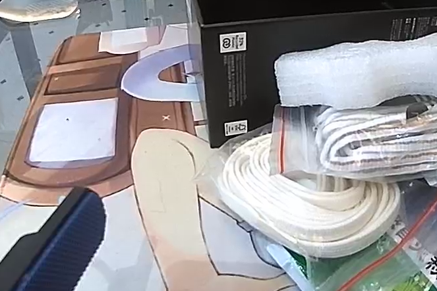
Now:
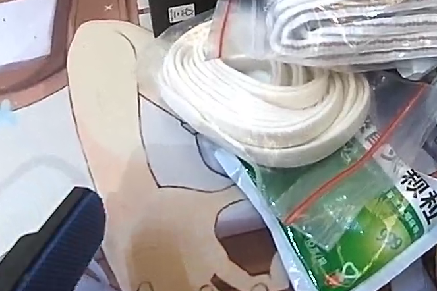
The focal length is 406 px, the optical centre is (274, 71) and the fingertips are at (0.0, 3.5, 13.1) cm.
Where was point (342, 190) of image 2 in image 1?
[376, 275]
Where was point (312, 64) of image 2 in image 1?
[353, 177]
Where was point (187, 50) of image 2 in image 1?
[244, 160]
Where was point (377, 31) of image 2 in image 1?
[408, 148]
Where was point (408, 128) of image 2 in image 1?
[433, 225]
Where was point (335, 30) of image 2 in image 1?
[373, 148]
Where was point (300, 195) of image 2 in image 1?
[342, 280]
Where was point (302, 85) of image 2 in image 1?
[342, 191]
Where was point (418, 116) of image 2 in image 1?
out of view
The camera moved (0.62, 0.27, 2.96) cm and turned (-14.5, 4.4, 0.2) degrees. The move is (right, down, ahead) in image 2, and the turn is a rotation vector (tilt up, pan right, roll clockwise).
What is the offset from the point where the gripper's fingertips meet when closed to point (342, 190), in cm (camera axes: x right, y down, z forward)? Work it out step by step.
Match in image 1: (376, 275)
Lens distortion: too large to triangulate
Depth ≈ 11.9 cm
Right of the camera ≈ 2.1 cm
Down from the camera ≈ 3.6 cm
Offset = (right, down, depth) - fingertips = (2.1, 3.6, 11.9) - (0.0, 3.5, 13.1) = (2.1, 0.1, -1.2) cm
Would closing now pinch that exact spot? maybe
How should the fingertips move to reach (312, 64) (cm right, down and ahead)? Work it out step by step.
Match in image 1: (353, 177)
Lens distortion: small
Corrected for the turn = (353, 177) rotated by (14.5, -4.4, -0.2) degrees = (319, 71)
Parallax in x = 319 - 312 = 7 px, too small to triangulate
Depth ≈ 13.1 cm
Right of the camera = (x - centre x) × depth / focal length = (312 - 274) × 13.1 / 406 = 1.2 cm
Down from the camera = (y - centre y) × depth / focal length = (64 - 71) × 13.1 / 406 = -0.2 cm
Offset = (right, down, depth) - fingertips = (1.2, -0.2, 13.1) - (0.0, 3.5, 13.1) = (1.2, -3.7, 0.0) cm
Would closing now pinch that exact spot? no
